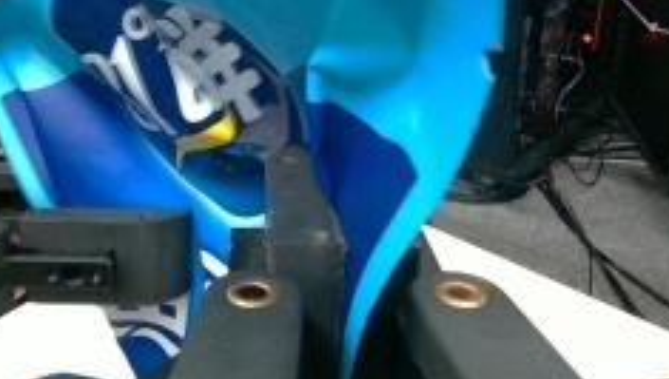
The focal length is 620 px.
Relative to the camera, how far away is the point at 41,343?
44.9 centimetres

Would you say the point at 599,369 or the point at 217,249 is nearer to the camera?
the point at 217,249

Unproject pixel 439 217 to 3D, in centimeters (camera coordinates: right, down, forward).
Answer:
(28.4, 7.6, 175.1)

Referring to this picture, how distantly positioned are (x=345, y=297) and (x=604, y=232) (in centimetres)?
171.1

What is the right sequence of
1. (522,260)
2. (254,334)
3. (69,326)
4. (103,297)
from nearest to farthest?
(254,334) < (103,297) < (69,326) < (522,260)

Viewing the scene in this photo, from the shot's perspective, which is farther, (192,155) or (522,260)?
(522,260)

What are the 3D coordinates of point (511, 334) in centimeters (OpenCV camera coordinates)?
(1.8, 1.5, 6.9)

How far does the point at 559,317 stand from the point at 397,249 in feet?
1.566

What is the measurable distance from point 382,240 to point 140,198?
9.6 centimetres

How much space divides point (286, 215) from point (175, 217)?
0.220 feet

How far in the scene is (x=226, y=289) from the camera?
74 millimetres

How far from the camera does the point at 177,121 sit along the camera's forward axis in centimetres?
15.5

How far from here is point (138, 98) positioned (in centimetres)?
15.4

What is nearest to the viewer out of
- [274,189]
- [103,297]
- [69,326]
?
[274,189]

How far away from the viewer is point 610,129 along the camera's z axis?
6.588 feet

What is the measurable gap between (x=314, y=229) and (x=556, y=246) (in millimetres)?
1639

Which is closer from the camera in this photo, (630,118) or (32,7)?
(32,7)

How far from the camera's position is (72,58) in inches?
5.99

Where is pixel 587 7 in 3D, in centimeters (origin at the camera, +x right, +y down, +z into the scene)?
(74.8, -54.6, 190.6)

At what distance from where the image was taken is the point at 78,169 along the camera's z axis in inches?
6.10

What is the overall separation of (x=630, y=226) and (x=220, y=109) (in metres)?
1.708

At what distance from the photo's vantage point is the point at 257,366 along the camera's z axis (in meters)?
0.062

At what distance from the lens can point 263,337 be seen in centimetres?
6.6
